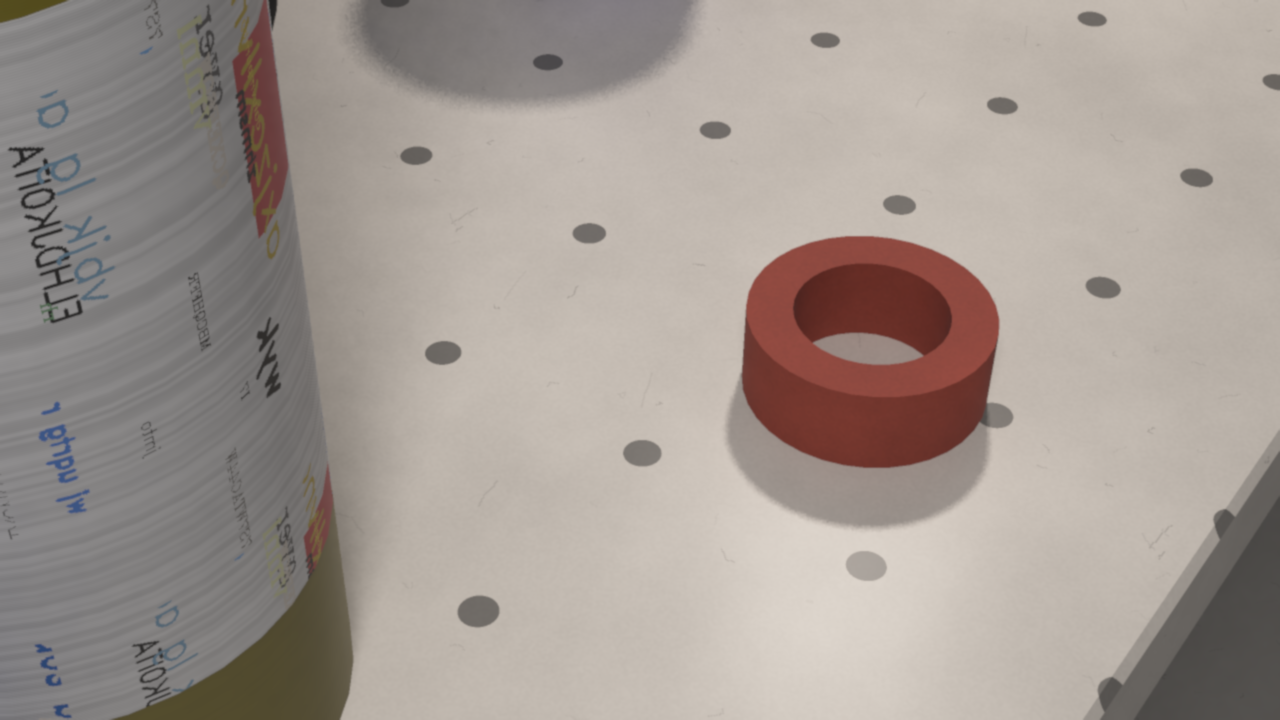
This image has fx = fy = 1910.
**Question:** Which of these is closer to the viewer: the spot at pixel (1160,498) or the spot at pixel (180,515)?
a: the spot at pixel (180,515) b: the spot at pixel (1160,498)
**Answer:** a

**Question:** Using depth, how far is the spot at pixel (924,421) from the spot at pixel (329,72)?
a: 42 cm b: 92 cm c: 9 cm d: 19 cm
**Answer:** d

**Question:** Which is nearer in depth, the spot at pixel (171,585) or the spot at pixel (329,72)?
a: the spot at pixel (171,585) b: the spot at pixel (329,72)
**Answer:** a

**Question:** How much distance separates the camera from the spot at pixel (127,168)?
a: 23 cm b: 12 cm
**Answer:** a

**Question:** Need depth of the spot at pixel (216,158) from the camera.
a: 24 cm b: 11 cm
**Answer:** a

